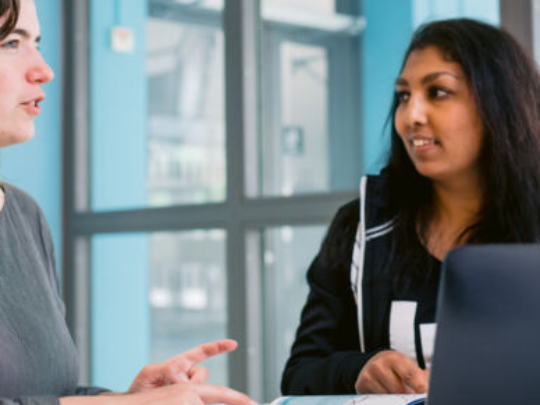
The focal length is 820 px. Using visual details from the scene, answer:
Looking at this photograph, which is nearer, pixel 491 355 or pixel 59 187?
pixel 491 355

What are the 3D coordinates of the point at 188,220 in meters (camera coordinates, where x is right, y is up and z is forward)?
(-0.32, -0.07, 3.21)

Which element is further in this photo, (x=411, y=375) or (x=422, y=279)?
(x=422, y=279)

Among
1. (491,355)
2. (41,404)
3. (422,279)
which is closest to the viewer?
(491,355)

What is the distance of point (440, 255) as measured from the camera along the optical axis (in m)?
1.63

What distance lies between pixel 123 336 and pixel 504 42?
8.43 feet

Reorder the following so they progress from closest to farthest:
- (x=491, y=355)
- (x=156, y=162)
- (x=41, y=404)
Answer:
(x=491, y=355) < (x=41, y=404) < (x=156, y=162)

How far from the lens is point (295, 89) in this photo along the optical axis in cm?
323

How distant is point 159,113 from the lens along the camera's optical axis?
3771 millimetres

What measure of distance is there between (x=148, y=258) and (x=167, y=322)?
307 millimetres

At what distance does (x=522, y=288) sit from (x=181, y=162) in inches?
115

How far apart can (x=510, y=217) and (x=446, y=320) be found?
90 cm

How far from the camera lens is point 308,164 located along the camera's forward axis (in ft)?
10.7

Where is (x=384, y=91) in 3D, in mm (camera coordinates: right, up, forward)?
(443, 432, 3210)

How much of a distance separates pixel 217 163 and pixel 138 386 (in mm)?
2177

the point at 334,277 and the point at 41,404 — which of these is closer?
the point at 41,404

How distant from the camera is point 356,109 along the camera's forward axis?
3.30 meters

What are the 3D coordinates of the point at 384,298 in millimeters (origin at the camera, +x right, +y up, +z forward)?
(222, -186, 1615)

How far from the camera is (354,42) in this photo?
10.9 ft

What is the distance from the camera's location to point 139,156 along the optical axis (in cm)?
378

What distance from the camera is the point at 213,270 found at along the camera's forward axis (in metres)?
3.34

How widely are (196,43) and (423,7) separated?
96 centimetres

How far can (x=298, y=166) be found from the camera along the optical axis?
10.6ft
